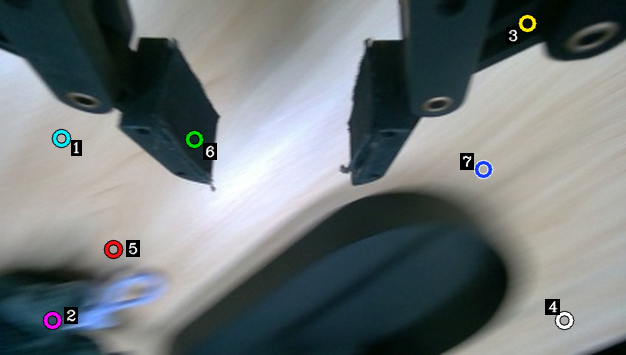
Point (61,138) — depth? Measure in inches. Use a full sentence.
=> In this image, the depth of point (61,138) is roughly 5.8 inches.
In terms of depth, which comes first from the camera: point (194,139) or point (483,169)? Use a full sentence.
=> Between point (194,139) and point (483,169), the one closer to the camera is point (194,139).
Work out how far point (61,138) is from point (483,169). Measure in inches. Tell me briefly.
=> As the crow flies, point (61,138) to point (483,169) is 8.7 inches.
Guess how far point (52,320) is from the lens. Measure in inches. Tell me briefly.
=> Judging by eye, point (52,320) is 6.8 inches from the camera.
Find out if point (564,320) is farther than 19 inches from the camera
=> no
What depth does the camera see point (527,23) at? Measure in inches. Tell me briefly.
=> The distance from the camera to point (527,23) is 2.4 inches.
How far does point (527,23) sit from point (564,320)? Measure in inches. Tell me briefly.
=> The distance separating point (564,320) and point (527,23) is roughly 13.6 inches.
